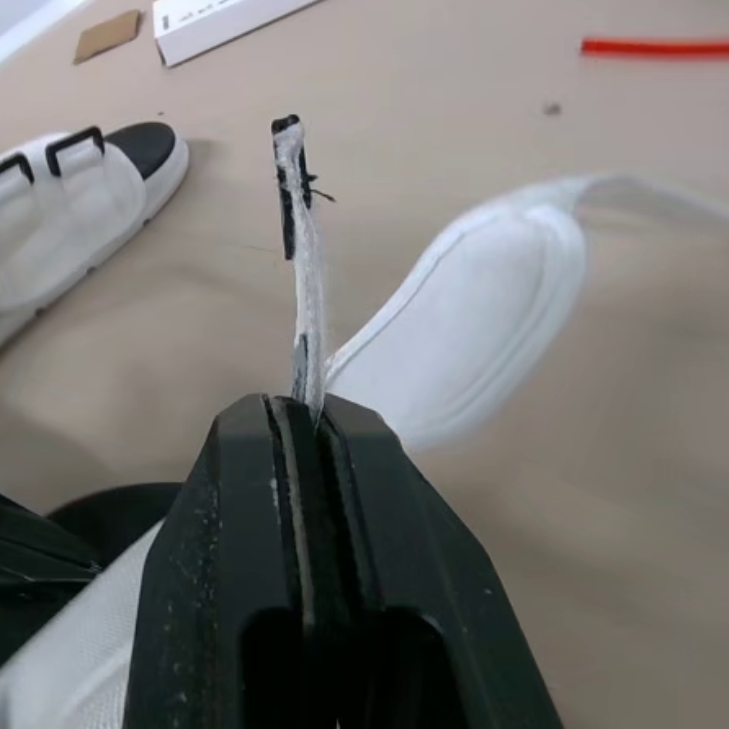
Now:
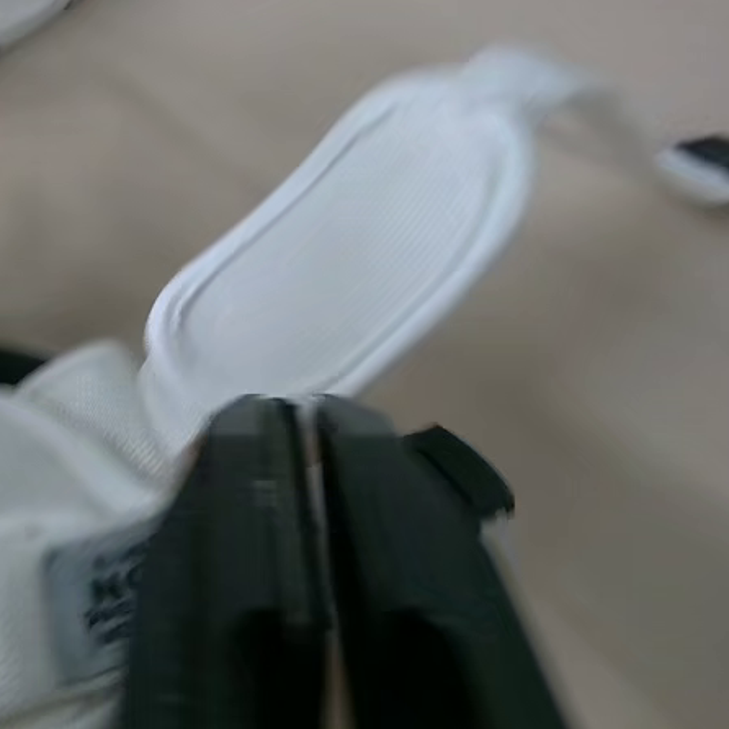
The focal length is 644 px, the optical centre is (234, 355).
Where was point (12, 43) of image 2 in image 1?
[103, 260]
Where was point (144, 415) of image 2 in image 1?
hidden
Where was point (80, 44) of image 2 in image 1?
[159, 250]
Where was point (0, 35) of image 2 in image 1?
[94, 255]
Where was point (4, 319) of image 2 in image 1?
[133, 474]
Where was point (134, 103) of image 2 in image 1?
[212, 282]
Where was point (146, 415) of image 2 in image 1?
hidden
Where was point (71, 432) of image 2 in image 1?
hidden
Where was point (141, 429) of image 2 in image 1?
hidden
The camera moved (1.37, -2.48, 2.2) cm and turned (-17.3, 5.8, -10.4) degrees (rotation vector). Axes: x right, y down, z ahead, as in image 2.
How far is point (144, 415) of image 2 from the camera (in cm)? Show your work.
Match in image 1: hidden, so can't triangulate
Depth ≈ 13.0 cm
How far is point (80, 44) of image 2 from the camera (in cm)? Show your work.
Match in image 1: (159, 250)
Lens distortion: small
Without the rotation = (159, 250) rotated by (17.3, -5.8, 10.4) degrees = (122, 10)
Shift in x = 122 - 80 = 42 px
Pixels from centre = 122 - 234 = -112 px
Depth = (focal length * move right - pixels from centre * move ahead) / shift = (644 * 1.37 - (-112) * 2.2) / 42 = (882.28 - (-246.4)) / 42 = 1128.68 / 42 = 26.9 cm
